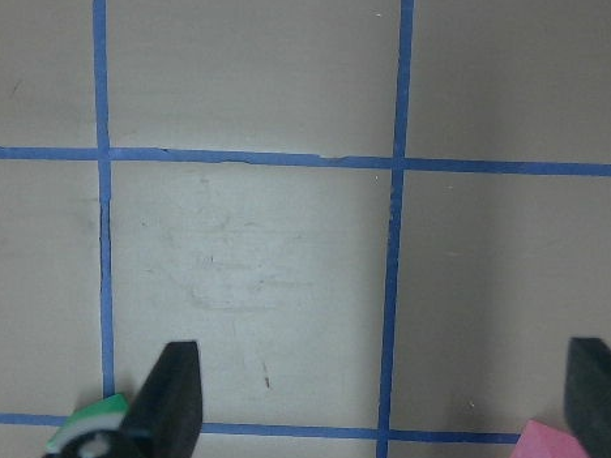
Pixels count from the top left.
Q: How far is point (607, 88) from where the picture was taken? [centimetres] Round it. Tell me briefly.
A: Estimated at 47 centimetres.
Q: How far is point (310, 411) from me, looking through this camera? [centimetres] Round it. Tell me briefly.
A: That's 54 centimetres.
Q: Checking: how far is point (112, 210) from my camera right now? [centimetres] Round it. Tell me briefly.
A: Looks like 51 centimetres.
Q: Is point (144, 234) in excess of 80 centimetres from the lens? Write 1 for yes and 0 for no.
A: 0
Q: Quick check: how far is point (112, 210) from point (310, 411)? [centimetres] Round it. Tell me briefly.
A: Close to 24 centimetres.
